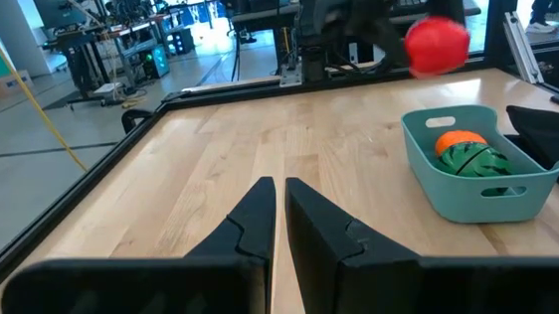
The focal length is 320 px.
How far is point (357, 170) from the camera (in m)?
0.42
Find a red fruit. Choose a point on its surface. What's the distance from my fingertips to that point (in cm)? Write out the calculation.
Where the fingertips would meet: at (282, 194), depth ~ 11.0 cm
Red fruit: at (439, 37), depth ~ 30.3 cm
Ahead = object depth - fingertip depth = 30.3 - 11.0 = 19.3 cm
Right of the fingertips ~ 16.7 cm
Down from the fingertips ~ -11.5 cm
Straight-line distance = sqrt(ahead**2 + right**2 + down**2) = sqrt(19.3**2 + 16.7**2 + (-11.5)**2) = 28.0 cm
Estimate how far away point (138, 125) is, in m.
0.70
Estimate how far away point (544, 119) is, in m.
0.39
